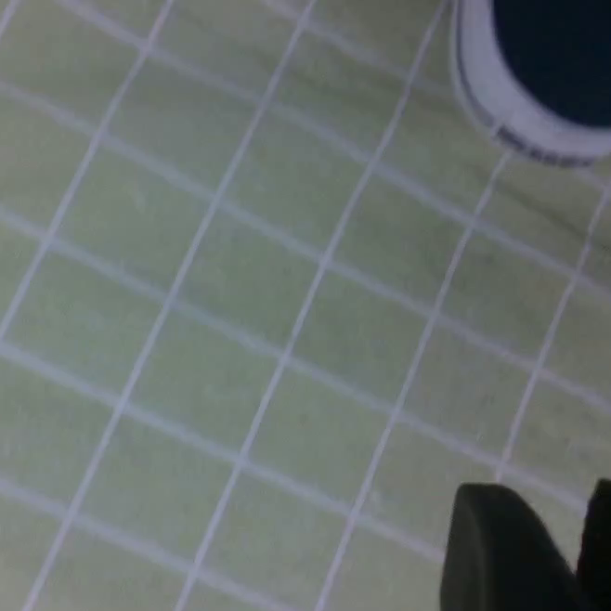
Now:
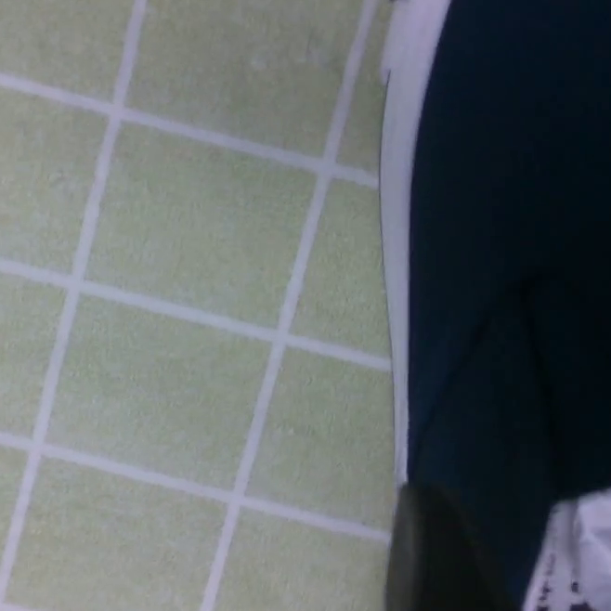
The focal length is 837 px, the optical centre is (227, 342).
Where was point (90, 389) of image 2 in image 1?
[71, 582]
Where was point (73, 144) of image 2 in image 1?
[92, 421]
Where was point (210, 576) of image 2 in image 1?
out of view
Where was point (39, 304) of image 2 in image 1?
[49, 519]
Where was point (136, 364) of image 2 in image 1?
[105, 568]
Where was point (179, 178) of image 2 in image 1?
[154, 452]
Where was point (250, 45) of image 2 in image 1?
[209, 381]
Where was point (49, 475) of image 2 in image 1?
out of view
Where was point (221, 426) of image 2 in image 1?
out of view
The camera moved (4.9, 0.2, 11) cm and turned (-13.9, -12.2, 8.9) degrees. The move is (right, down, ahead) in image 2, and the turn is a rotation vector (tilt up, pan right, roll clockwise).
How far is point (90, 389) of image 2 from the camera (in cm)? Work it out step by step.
In image 1: (71, 582)
Lens distortion: small
Without the rotation = (71, 582) rotated by (13.9, 12.2, -8.9) degrees = (275, 378)
Disparity in x = 275 - 90 = 185 px
Pixels from centre = 275 - 227 = 48 px
Depth = (focal length × move right - pixels from centre × move ahead) / disparity = (837 × 4.9 - 48 × 11) / 185 = (4101.3 - 528) / 185 = 3573.3 / 185 = 19.3 cm
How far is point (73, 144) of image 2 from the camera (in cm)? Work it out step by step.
In image 1: (92, 421)
Lens distortion: small
Without the rotation = (92, 421) rotated by (13.9, 12.2, -8.9) degrees = (269, 223)
Disparity in x = 269 - 73 = 196 px
Pixels from centre = 269 - 227 = 42 px
Depth = (focal length × move right - pixels from centre × move ahead) / disparity = (837 × 4.9 - 42 × 11) / 196 = (4101.3 - 462) / 196 = 3639.3 / 196 = 18.6 cm
